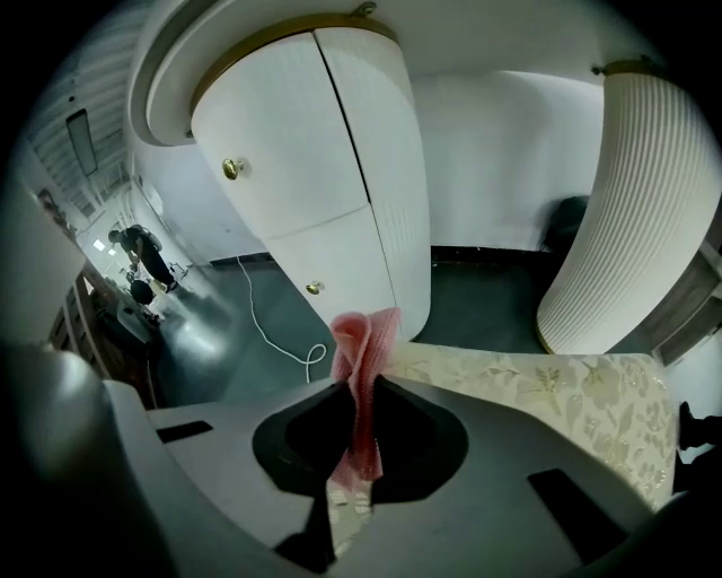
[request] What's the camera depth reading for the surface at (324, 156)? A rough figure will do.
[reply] About 6in from the camera.
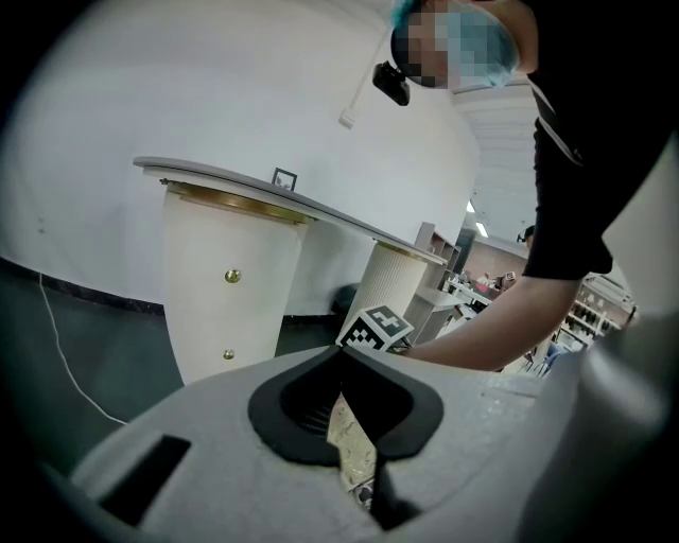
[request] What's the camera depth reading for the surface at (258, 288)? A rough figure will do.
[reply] About 13in from the camera.
